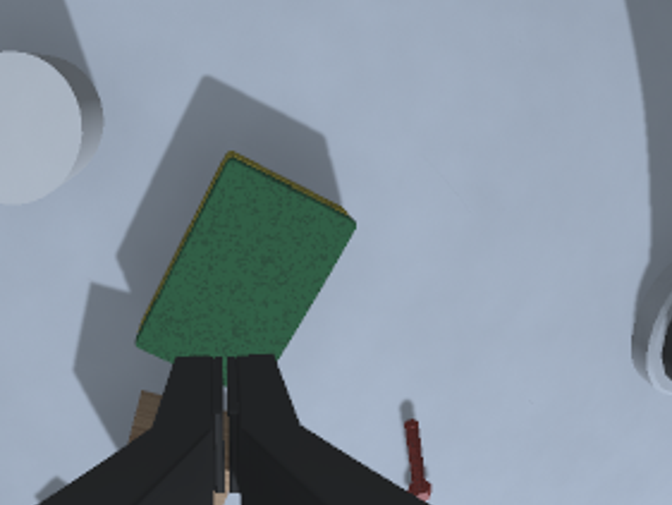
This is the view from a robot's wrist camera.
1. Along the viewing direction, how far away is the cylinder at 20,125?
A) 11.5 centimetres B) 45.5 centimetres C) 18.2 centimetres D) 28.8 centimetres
C
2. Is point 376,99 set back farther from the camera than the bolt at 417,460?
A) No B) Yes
A
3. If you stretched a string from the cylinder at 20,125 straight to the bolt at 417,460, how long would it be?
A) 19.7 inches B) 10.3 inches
B
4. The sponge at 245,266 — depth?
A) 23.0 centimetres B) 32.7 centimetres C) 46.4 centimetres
A
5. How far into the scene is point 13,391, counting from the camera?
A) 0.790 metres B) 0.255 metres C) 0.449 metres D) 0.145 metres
B
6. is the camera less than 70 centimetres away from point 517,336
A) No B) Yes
B
